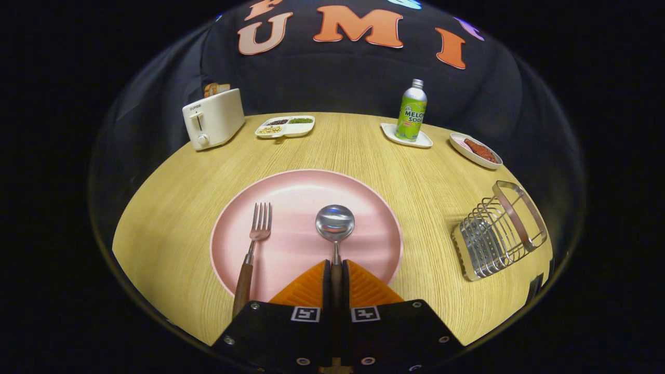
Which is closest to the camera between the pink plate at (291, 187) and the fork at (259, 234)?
The fork
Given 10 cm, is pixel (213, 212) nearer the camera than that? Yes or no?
No
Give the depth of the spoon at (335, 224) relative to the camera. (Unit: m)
0.176 m
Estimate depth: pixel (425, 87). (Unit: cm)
49.5 cm
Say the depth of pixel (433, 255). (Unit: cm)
16.7 cm
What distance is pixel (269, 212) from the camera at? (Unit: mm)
200 mm
